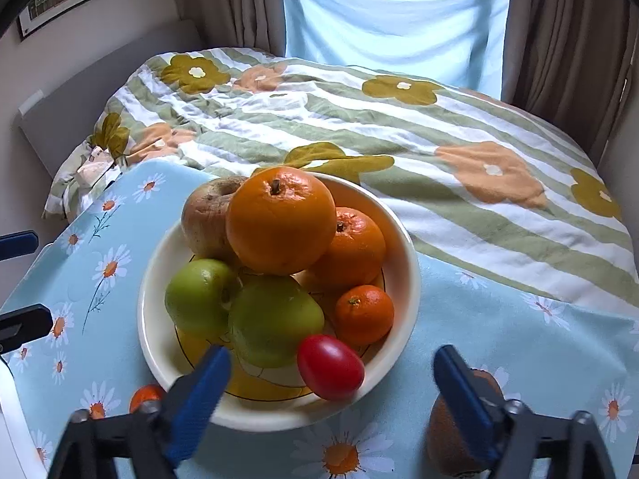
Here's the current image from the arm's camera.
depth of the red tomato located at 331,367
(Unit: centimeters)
About 12.0 cm
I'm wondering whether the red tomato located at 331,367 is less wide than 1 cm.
Nope
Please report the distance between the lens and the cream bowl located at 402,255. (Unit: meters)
About 0.180 m
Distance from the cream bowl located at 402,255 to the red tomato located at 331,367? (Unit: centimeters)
About 9.3 cm
